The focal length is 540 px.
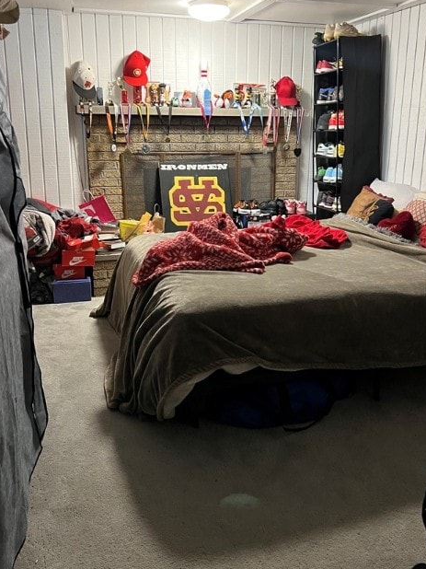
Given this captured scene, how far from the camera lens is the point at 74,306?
4363 mm

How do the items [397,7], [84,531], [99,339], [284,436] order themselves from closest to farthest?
[84,531] → [284,436] → [99,339] → [397,7]

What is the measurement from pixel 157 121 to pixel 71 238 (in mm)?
1709

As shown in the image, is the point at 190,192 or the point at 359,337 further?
the point at 190,192

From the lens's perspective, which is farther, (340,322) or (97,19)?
(97,19)

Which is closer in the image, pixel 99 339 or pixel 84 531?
pixel 84 531

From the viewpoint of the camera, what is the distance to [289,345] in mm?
2533

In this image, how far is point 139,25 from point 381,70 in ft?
7.70

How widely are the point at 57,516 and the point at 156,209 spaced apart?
152 inches

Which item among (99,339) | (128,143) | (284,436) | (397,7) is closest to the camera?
(284,436)

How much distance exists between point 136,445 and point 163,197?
3371mm

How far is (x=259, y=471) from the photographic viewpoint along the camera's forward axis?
2.30 metres

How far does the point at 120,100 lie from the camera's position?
5331mm

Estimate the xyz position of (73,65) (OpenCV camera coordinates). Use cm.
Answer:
(-132, -206, 510)

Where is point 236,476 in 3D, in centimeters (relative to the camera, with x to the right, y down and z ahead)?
(10, 78, 227)

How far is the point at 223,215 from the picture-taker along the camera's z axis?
3433 mm

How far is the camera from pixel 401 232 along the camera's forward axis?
3.87 m

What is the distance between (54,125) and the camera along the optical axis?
5087 millimetres

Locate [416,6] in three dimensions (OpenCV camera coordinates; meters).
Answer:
(1.71, -2.33, 4.42)

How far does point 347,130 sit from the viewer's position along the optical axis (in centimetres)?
490

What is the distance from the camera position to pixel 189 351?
2.42 m

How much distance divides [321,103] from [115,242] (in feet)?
7.86

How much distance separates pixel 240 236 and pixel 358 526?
179cm
